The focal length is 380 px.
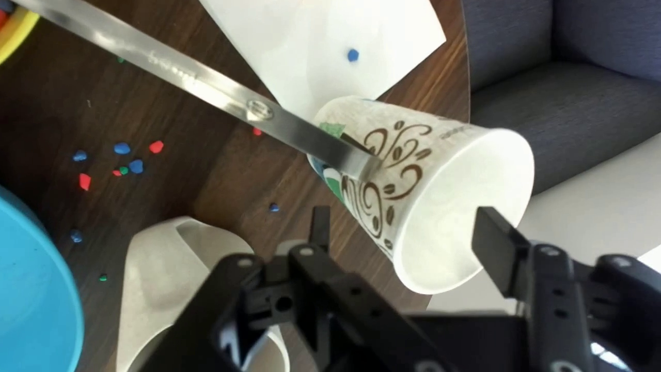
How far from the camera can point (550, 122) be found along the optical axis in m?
1.027

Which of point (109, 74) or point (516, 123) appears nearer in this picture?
point (109, 74)

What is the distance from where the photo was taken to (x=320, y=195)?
282 millimetres

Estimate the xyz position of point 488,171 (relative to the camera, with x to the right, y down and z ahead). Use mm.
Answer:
(72, -8, 176)

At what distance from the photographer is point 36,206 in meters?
0.219

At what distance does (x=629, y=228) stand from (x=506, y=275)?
3.645 ft

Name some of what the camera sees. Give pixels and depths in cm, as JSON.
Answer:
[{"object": "cup", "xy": [413, 178], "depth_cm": 15.6}]

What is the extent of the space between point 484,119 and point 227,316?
3.514ft

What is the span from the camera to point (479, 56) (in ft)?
3.519

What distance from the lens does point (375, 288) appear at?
336 millimetres

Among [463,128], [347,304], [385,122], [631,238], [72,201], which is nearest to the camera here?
[347,304]

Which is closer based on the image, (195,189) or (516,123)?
(195,189)

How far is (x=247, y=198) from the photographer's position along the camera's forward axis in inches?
10.34

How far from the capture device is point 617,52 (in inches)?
40.33

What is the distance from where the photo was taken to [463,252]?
0.190m

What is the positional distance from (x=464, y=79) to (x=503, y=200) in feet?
0.462

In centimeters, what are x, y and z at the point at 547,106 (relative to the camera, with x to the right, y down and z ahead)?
(58.2, -22.1, 103.3)

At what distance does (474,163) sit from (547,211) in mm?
1112
